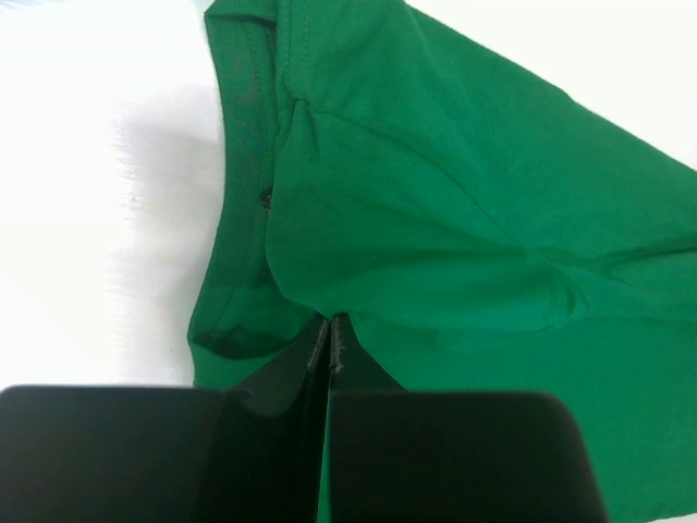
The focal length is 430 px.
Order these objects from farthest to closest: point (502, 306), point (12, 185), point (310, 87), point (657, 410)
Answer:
point (657, 410) > point (502, 306) > point (310, 87) > point (12, 185)

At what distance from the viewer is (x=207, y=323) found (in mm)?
189

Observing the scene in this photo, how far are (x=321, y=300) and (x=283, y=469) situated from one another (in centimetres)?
14.9

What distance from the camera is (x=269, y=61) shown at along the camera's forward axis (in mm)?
182

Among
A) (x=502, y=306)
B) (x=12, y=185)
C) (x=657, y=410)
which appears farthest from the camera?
(x=657, y=410)

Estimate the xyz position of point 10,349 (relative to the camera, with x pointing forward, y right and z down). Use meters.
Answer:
(0.163, -0.130, 0.032)

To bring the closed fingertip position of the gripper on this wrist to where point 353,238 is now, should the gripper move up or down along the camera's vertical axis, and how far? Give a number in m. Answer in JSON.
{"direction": "up", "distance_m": 0.030}

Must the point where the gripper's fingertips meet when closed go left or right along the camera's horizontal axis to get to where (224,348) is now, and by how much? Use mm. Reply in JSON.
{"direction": "left", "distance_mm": 50}

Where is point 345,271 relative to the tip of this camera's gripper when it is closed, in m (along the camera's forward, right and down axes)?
(0.058, 0.005, -0.014)

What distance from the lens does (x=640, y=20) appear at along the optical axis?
0.265m

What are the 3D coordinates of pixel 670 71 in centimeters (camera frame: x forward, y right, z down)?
(28.6, 21.7, -13.1)

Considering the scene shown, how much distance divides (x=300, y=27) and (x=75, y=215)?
0.119 meters

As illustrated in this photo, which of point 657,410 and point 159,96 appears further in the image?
point 657,410

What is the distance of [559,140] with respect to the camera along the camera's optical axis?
24.9 cm

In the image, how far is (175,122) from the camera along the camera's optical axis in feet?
0.562

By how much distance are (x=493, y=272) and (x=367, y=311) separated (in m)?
0.079

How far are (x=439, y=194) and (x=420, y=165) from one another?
0.062 ft

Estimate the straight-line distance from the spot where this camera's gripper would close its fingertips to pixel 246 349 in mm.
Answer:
68

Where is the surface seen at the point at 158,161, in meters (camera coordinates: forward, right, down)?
(0.172, -0.077, -0.042)

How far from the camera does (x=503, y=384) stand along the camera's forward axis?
0.893 ft

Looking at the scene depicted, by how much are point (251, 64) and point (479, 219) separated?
0.460 ft

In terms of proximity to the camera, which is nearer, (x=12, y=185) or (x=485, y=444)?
(x=485, y=444)

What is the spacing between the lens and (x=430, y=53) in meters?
0.203

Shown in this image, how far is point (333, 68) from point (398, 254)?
93mm

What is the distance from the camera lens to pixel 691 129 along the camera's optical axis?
12.07 inches

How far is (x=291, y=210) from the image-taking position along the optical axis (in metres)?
0.194

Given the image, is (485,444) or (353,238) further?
(353,238)
